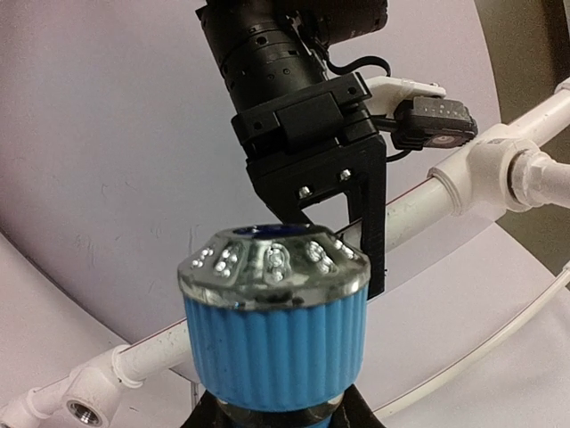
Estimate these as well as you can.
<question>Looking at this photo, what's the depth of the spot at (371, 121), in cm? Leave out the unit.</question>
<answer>14.2</answer>
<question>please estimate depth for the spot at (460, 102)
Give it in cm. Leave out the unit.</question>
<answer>16.0</answer>
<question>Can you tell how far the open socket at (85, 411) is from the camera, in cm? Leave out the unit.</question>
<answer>15.5</answer>
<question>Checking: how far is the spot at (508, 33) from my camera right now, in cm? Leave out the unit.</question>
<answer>76.2</answer>
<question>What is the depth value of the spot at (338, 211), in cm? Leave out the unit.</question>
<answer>54.5</answer>
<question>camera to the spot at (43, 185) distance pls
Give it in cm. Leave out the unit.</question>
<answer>41.7</answer>
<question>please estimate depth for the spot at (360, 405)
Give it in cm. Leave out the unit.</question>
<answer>6.3</answer>
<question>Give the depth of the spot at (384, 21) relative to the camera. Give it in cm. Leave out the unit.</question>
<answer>18.0</answer>
